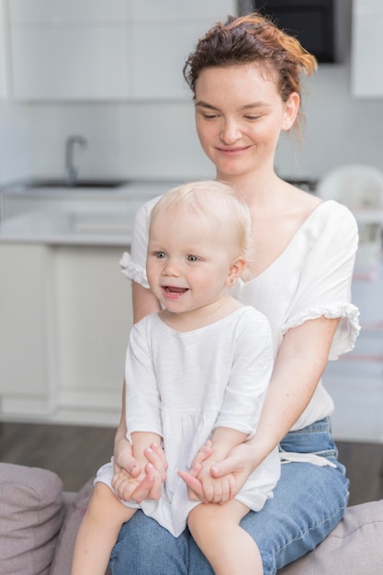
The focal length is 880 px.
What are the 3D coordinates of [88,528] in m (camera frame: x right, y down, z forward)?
(-0.16, 0.39, 1.40)

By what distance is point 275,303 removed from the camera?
1667 millimetres

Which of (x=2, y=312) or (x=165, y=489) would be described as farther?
(x=2, y=312)

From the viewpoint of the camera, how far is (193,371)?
1.46m

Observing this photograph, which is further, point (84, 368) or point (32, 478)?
point (84, 368)

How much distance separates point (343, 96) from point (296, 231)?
372cm

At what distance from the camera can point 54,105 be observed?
5.52 meters

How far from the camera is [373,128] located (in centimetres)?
521

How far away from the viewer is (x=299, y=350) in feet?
5.26

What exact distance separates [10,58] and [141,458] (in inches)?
164

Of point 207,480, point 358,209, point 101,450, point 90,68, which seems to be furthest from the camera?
point 90,68

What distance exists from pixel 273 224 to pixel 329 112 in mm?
3698

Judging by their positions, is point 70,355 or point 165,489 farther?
point 70,355

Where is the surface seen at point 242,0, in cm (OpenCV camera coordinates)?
(28, -154, 471)

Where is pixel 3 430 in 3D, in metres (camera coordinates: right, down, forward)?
(-0.78, 0.60, 3.65)

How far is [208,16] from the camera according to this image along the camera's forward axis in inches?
191

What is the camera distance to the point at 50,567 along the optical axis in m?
1.72

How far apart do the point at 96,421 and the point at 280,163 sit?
7.33 ft

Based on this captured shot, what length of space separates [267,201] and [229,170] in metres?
0.12

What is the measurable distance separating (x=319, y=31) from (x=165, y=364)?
3.75 meters

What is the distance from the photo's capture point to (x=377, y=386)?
13.5ft

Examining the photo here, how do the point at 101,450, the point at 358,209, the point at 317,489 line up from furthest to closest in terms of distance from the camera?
the point at 358,209
the point at 101,450
the point at 317,489

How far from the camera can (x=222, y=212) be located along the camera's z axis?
1428 millimetres
